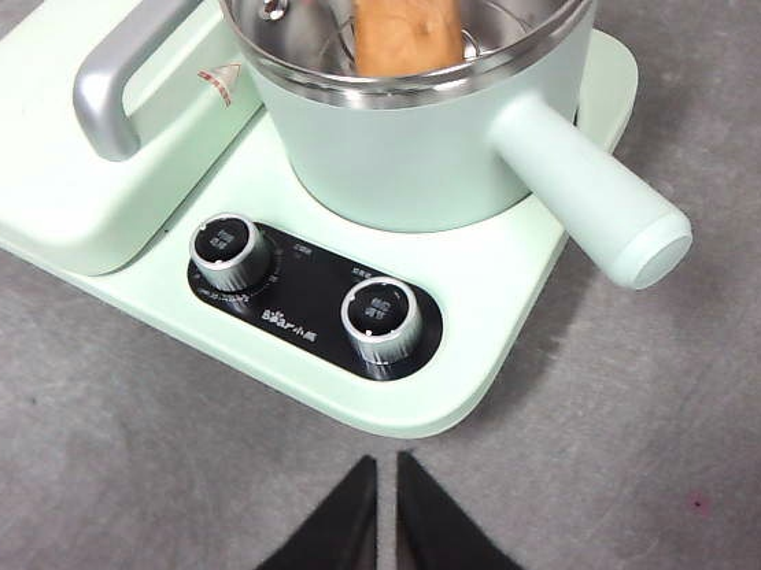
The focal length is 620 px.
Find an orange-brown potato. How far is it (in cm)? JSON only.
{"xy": [407, 36], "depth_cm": 25.9}
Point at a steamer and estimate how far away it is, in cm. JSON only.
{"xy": [413, 137], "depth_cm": 24.4}
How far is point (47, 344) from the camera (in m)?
0.374
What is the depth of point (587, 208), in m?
0.220
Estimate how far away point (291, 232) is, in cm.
31.5
